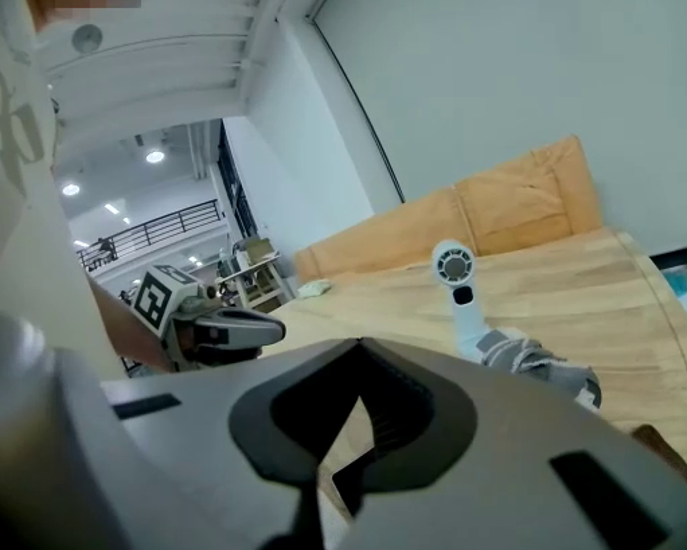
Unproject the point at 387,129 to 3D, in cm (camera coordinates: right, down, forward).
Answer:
(23.6, -80.3, 93.5)

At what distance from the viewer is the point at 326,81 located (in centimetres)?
87.2

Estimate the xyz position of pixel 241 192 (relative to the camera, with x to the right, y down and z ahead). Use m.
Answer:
(-2.418, -1.835, 4.273)

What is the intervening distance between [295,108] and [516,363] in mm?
1613

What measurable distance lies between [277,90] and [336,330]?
171.2 cm

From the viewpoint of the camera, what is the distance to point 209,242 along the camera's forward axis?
18.125 ft

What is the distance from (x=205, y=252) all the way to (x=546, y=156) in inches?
272.21

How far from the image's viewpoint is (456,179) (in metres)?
0.80

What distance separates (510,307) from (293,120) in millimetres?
1566

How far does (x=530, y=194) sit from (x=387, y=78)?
937mm

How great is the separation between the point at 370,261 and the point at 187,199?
674.0cm

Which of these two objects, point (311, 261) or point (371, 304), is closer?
point (371, 304)

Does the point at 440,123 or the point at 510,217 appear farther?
the point at 440,123

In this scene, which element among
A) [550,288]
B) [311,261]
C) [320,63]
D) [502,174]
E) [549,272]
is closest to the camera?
[550,288]

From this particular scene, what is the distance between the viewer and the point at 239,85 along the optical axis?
4.695ft

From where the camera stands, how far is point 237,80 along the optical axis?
142.9cm

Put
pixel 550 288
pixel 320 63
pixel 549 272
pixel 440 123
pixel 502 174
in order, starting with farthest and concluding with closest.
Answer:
pixel 320 63 → pixel 440 123 → pixel 502 174 → pixel 549 272 → pixel 550 288

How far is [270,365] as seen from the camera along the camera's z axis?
7.6 centimetres

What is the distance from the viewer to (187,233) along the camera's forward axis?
520.8 centimetres

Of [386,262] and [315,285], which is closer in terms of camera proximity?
[386,262]

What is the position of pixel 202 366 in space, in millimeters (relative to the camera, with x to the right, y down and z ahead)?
(-175, 117, 224)

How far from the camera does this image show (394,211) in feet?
2.75

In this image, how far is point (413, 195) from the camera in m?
1.03
